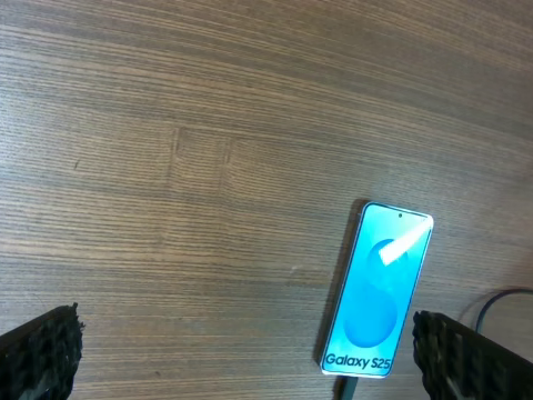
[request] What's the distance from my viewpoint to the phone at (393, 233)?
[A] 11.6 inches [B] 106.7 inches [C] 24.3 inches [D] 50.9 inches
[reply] A
